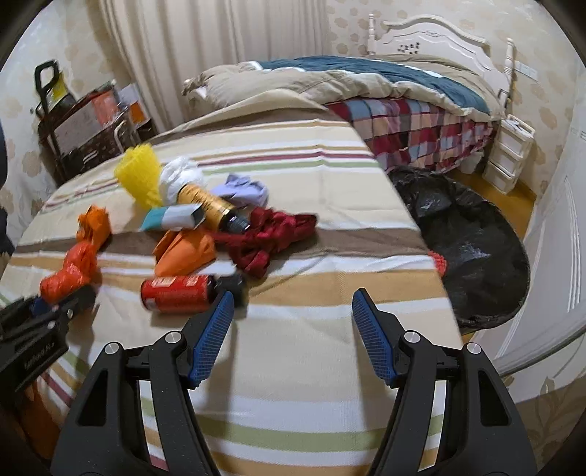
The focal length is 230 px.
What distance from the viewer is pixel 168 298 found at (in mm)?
119

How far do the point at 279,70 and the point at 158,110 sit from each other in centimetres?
145.3

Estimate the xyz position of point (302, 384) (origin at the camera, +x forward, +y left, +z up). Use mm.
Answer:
(100, -5, -77)

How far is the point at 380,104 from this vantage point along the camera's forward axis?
1.695ft

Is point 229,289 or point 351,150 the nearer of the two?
point 229,289

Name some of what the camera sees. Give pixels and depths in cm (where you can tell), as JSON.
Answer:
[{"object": "black rubbish bag", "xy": [473, 242], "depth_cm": 30.3}, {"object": "dark red cloth", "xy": [271, 238], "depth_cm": 14.5}, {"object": "black cap", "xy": [231, 285]}]

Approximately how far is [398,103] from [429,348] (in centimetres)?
70.8

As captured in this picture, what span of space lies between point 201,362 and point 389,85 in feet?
2.347

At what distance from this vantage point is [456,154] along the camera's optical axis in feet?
2.918

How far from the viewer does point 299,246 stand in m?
0.162

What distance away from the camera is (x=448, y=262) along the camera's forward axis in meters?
0.324

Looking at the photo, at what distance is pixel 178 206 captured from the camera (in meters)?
0.164

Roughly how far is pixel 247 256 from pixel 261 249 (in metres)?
0.010

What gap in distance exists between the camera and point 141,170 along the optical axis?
0.182 meters

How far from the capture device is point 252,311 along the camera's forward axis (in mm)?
131

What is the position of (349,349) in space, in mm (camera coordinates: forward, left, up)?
(110, -30, -62)

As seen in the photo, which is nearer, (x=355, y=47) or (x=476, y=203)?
(x=476, y=203)

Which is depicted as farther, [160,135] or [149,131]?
[149,131]
